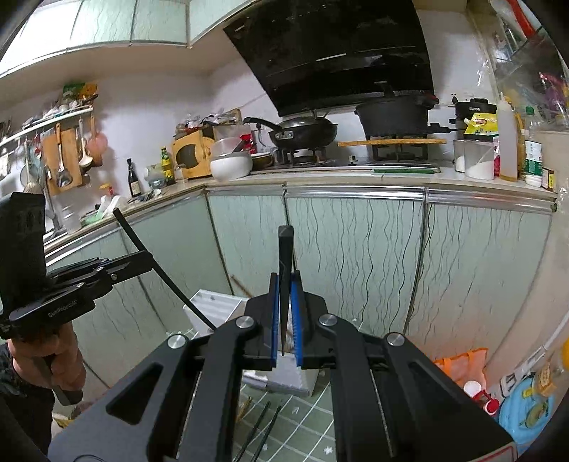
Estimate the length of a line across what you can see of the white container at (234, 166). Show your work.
True span ≈ 10.9 cm
Edges: (229, 153), (234, 179)
Span in the image = √((234 - 229)² + (179 - 153)²) = 26 px
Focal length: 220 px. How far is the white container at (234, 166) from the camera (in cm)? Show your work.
Distance from the camera = focal length · true span / span in the image = 220 · 10.9 / 26 = 92.2 cm
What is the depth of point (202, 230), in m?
1.008
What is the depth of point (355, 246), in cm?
64.9
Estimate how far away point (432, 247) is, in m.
0.489
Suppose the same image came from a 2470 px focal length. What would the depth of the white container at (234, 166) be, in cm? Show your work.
Distance from the camera = focal length · true span / span in the image = 2470 · 10.9 / 26 = 1035.5 cm
